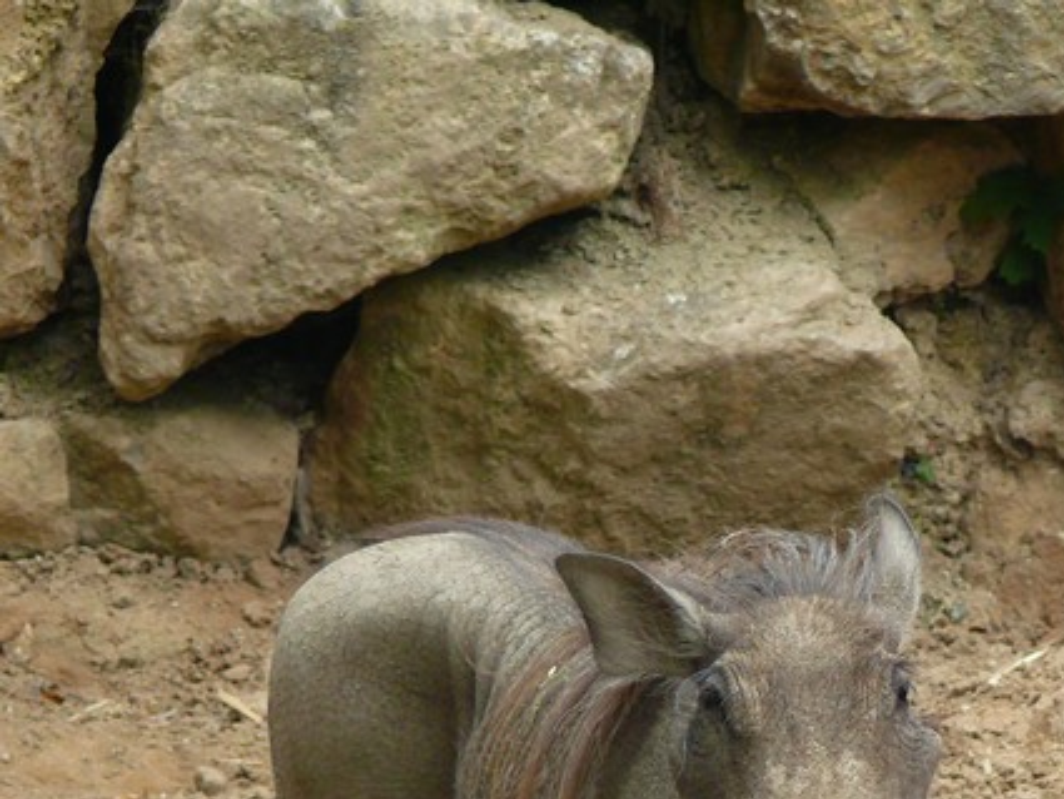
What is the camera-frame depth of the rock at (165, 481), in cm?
1473.8
